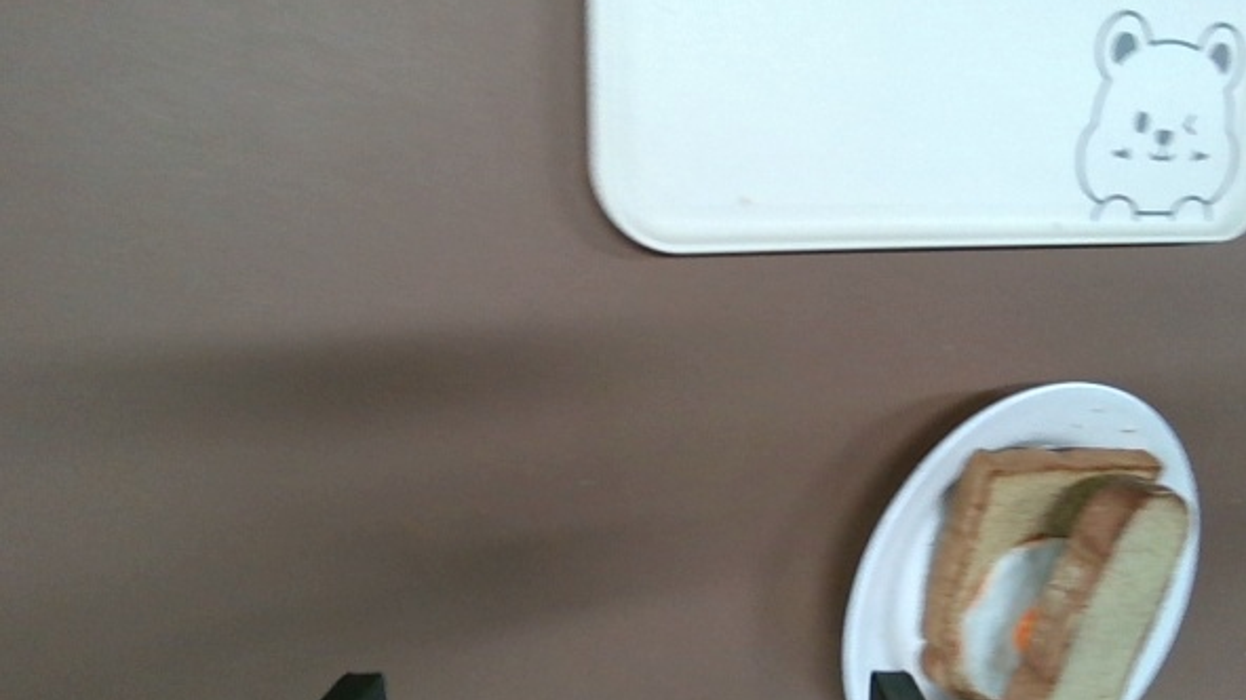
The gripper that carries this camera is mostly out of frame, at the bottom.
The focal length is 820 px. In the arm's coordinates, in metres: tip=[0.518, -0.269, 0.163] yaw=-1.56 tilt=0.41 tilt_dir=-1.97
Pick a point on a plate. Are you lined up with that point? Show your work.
Plate: pixel (1065, 414)
Where the gripper would land: (490, 442)
Offset right in the image ≈ 0.270 m
Offset up in the image ≈ -0.016 m (as if seen from straight overhead; perspective puts the point's pixel above the landing spot)
Image right, in the arm's axes = (cos(yaw), sin(yaw)) = (cos(-1.56), sin(-1.56)) = (0.011, -1.000)
Image up, in the arm's axes = (-sin(yaw), cos(yaw)) = (1.000, 0.011)
Move = offset right * image right + offset up * image up = 0.270 * (0.011, -1.000) + (-0.016) * (1.000, 0.011) = (-0.013, -0.270) m
Goal = tip + move = (0.518, -0.269) + (-0.013, -0.270) = (0.505, -0.539) m
Distance to move = sqrt((-0.013)^2 + (-0.270)^2) = 0.270 m
Lined up (within 0.02 m)? 0.270 >= 0.02, so no
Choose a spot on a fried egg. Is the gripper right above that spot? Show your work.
Fried egg: pixel (1000, 618)
Where the gripper would land: (490, 442)
Offset right in the image ≈ 0.232 m
Offset up in the image ≈ -0.113 m
Image right, in the arm's axes = (cos(yaw), sin(yaw)) = (cos(-1.56), sin(-1.56)) = (0.011, -1.000)
Image up, in the arm's axes = (-sin(yaw), cos(yaw)) = (1.000, 0.011)
Move = offset right * image right + offset up * image up = 0.232 * (0.011, -1.000) + (-0.113) * (1.000, 0.011) = (-0.110, -0.233) m
Goal = tip + move = (0.518, -0.269) + (-0.110, -0.233) = (0.408, -0.502) m
Distance to move = sqrt((-0.110)^2 + (-0.233)^2) = 0.258 m
Lined up (within 0.02 m)? 0.258 >= 0.02, so no
